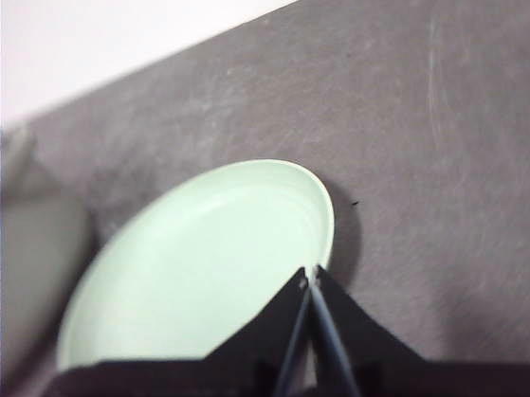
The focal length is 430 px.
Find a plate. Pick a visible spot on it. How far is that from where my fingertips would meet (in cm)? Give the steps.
Where the fingertips would meet: pixel (310, 277), depth ≈ 13.4 cm
Plate: pixel (194, 266), depth ≈ 31.2 cm
Forward = object depth − fingertip depth = 31.2 − 13.4 = 17.8 cm
Right of the fingertips ≈ -8.5 cm
Down from the fingertips ≈ 2.7 cm
Distance = √(forward² + right² + down²) = √(17.8² + (-8.5)² + 2.7²) = 19.9 cm
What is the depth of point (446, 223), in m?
0.254
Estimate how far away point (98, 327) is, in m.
0.295
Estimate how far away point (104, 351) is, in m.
0.281
